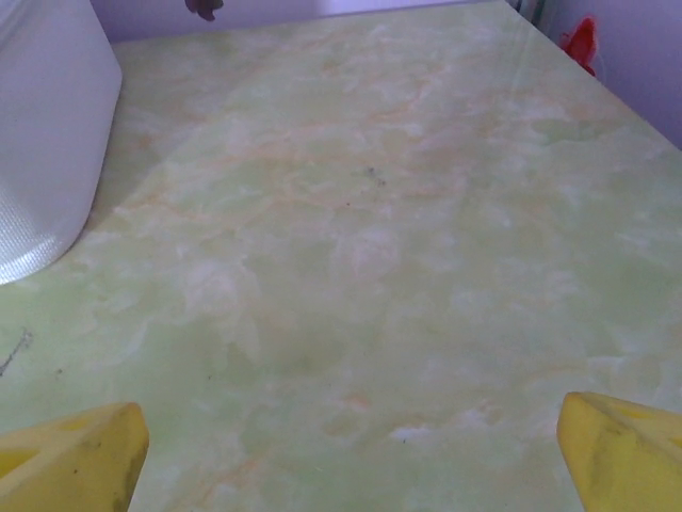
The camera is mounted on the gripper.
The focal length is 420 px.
What distance is the spot at (366, 341) from the camera at? Answer in meters. Leave out the unit.
=> 0.173
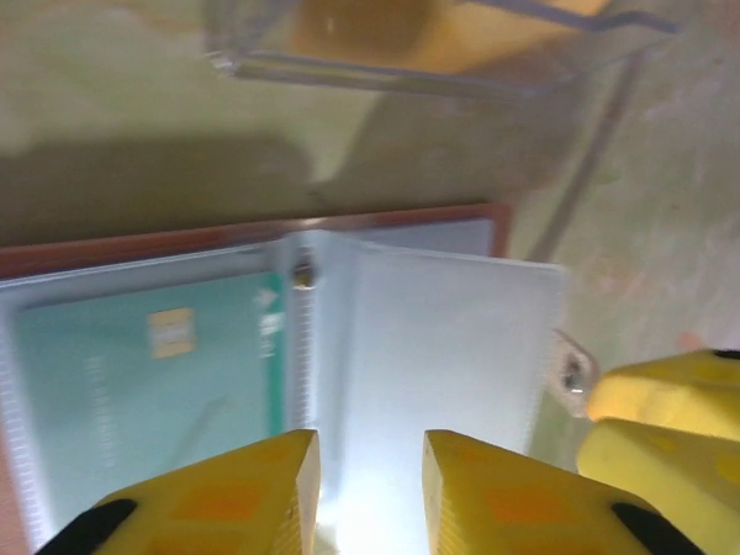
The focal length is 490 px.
What distance is the spot at (139, 328) from the camera at? Answer in meters. Leave out the unit.
=> 0.098
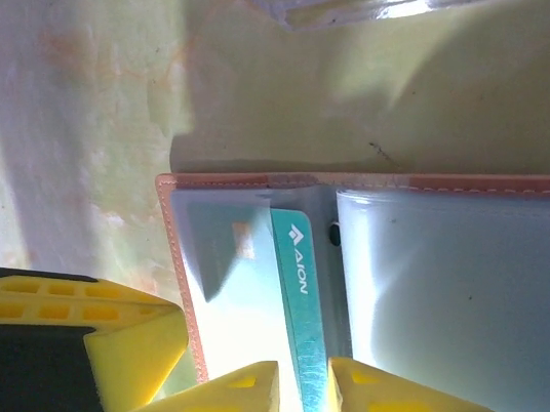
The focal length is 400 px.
What distance is the spot at (524, 38) from the camera at? Answer in meters. Leave out the unit.
=> 0.067
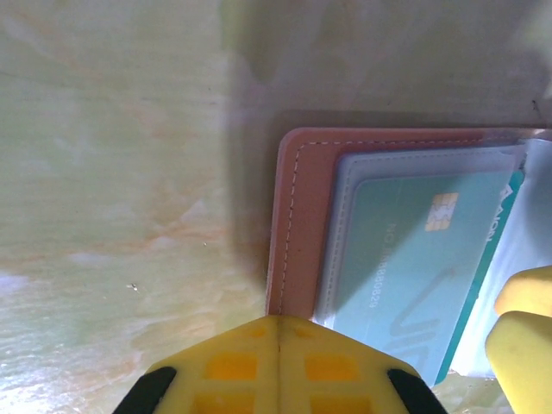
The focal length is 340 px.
What distance is the spot at (356, 371) from the camera at? Answer in meters. Leave out the unit.
=> 0.065
